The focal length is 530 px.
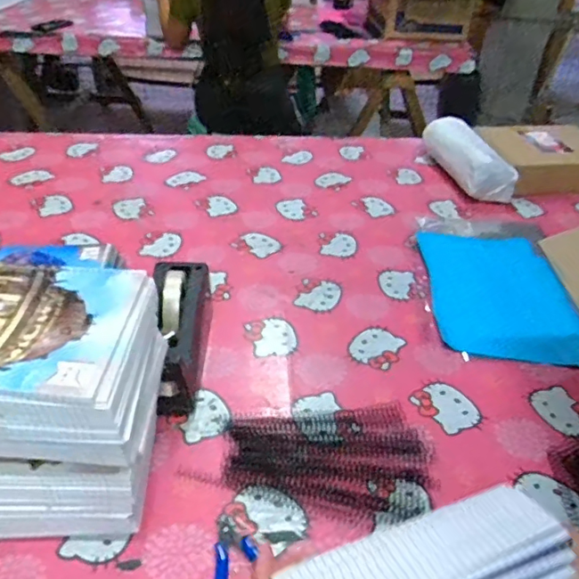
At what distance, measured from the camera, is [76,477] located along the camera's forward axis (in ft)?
1.581

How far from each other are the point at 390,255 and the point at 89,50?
5.054 feet

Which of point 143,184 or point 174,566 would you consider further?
point 143,184

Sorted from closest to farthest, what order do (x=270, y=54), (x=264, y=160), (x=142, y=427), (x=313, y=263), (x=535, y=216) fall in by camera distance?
(x=142, y=427)
(x=313, y=263)
(x=535, y=216)
(x=264, y=160)
(x=270, y=54)

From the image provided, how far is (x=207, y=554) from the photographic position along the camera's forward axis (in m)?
0.538

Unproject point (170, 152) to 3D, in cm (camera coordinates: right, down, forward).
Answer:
(-27.4, -31.6, 123.1)

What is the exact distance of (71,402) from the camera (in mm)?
403

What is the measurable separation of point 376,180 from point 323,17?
1.714 metres

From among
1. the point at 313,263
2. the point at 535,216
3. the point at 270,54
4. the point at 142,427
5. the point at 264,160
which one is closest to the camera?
the point at 142,427

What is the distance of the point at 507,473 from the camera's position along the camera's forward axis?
2.040 ft

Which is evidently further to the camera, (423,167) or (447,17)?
(447,17)

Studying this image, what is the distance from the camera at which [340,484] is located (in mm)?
599

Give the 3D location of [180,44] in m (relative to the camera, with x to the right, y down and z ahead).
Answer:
(-0.377, -0.846, 1.844)

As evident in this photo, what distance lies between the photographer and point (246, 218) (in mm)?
1030

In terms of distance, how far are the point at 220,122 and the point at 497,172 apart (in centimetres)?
123.4

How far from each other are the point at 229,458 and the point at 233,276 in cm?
34.9

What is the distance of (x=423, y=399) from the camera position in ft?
2.304

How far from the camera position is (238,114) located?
197.6 centimetres

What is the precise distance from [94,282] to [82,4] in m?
2.428

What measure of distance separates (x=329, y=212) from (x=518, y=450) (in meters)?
0.576

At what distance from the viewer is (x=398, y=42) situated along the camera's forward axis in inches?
79.11

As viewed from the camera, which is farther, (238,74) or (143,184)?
(238,74)

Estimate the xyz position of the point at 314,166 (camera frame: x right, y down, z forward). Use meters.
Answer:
(0.057, -0.279, 1.206)
